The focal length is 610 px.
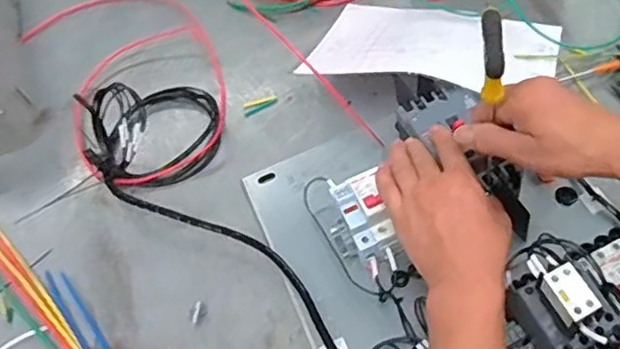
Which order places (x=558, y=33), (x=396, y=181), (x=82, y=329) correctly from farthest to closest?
(x=558, y=33), (x=82, y=329), (x=396, y=181)

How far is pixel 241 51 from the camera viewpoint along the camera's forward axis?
0.82 metres

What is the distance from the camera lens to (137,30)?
86.2 centimetres

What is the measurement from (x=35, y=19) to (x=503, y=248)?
742 millimetres

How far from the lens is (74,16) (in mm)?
899

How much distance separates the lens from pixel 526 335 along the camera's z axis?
485 mm

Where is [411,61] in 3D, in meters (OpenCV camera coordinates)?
(0.115, -0.127, 0.673)

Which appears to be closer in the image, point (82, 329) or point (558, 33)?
point (82, 329)

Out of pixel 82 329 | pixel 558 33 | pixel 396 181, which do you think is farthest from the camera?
pixel 558 33

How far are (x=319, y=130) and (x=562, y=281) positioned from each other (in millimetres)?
368

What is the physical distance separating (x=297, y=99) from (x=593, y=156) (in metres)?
0.40

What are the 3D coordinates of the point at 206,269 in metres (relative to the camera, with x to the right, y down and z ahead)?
(-0.097, 0.093, 0.638)

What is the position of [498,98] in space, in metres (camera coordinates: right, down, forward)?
(0.153, -0.062, 0.476)

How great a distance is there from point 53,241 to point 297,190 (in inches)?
10.05

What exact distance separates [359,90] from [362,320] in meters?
0.30

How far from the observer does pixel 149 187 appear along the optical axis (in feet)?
2.35

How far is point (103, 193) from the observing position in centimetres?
71.8

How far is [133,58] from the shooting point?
826mm

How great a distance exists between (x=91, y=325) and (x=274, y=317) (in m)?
0.17

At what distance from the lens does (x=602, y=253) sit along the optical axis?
50.5 centimetres

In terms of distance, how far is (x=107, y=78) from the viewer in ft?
2.65

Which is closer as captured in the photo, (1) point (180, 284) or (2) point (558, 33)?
(1) point (180, 284)
